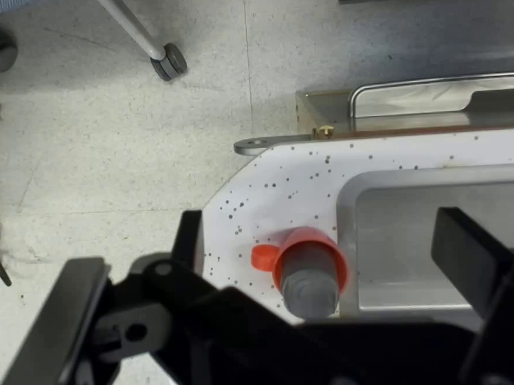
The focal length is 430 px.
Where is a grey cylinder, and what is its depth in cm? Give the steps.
Location: (309, 284)
Edges: (280, 281), (337, 280)
Size in the image = √((337 - 280)² + (281 - 280)²) = 57 px
Physical size ≈ 3.9 cm
Distance from the camera = focal length × physical size / size in the image = 430 × 3.9 / 57 = 29.4 cm
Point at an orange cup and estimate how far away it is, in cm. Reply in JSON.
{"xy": [268, 253], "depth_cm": 33.8}
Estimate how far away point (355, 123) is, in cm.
41.2
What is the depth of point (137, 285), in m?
0.11
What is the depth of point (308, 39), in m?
0.85
